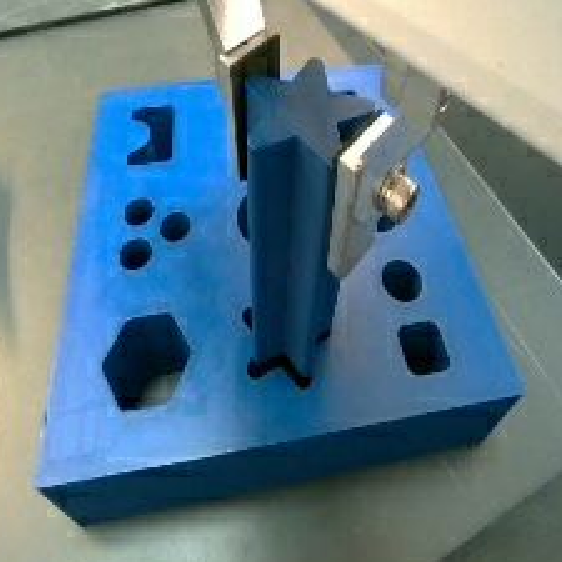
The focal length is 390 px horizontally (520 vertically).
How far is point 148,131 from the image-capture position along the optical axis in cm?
27.9

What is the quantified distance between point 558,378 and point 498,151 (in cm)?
14.5

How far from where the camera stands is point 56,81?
39.9 cm

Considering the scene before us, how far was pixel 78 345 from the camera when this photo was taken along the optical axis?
0.646 ft

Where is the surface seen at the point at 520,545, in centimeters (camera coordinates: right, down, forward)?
(11.5, 9.5, 18.6)

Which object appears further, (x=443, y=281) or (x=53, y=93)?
(x=53, y=93)

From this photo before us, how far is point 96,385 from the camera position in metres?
0.187

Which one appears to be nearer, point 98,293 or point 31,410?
point 98,293

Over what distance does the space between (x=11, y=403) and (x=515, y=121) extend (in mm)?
276

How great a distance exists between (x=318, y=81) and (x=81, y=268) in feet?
0.532

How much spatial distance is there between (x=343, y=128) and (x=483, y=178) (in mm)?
264

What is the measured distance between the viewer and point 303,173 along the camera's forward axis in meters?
0.120

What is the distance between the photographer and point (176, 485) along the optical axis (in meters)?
0.188

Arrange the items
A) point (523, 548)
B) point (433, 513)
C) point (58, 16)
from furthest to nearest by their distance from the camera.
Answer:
point (58, 16)
point (433, 513)
point (523, 548)

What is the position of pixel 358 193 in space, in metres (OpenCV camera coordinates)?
(0.022, -0.019, 0.110)

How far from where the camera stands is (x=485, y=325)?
0.207 m

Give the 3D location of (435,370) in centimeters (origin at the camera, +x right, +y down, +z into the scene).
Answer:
(8.4, 3.7, 21.1)

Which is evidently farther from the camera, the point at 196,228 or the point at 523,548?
the point at 196,228

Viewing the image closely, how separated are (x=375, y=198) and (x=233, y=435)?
10.9 cm

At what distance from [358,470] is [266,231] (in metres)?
0.135

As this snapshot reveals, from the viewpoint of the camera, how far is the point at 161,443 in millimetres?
175

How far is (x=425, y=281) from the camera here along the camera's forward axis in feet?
0.722

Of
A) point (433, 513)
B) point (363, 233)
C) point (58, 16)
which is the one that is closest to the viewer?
point (363, 233)
